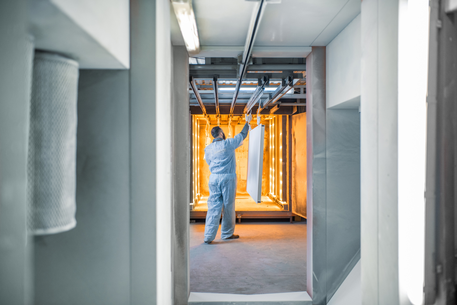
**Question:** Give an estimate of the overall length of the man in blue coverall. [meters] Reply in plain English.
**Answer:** The true length of the man in blue coverall, not its pixel size, is 1.75 metres.

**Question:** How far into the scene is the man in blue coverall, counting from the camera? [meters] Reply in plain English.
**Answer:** The distance between the camera and the man in blue coverall comes out to 4.13 metres.

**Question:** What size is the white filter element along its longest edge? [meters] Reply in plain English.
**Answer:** Measured end to end, the white filter element is approximately 0.76 metres.

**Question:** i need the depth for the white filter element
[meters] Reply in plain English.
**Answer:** The camera sees the white filter element at a depth of 1.29 metres.

